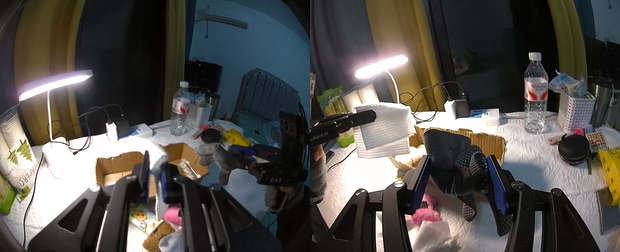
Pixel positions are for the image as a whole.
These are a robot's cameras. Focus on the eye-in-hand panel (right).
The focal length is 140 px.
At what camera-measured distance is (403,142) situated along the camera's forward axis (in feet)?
0.714

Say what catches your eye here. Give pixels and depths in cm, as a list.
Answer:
- flat folded sheet (385,130): 18.5 cm
- black dotted glove (458,165): 11.8 cm

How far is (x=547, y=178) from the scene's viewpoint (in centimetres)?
23.9

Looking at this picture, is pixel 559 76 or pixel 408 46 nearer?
pixel 559 76

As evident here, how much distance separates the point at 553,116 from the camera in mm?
417

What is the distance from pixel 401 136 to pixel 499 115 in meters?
0.331

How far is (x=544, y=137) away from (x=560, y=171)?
125mm

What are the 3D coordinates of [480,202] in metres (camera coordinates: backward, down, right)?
(-0.230, 0.146, 0.031)

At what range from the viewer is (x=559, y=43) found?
0.573 meters

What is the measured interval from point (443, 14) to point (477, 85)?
50.2cm

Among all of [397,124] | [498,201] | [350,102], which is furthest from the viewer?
[350,102]

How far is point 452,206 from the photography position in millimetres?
232

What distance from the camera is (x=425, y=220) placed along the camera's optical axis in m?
0.182

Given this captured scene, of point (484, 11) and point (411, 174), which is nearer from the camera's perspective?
point (411, 174)

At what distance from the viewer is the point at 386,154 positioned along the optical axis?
196 mm

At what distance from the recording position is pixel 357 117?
0.476 feet

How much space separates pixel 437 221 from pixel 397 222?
19.5 centimetres

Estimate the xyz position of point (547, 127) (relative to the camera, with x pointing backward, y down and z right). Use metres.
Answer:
(-0.377, 0.006, 0.262)
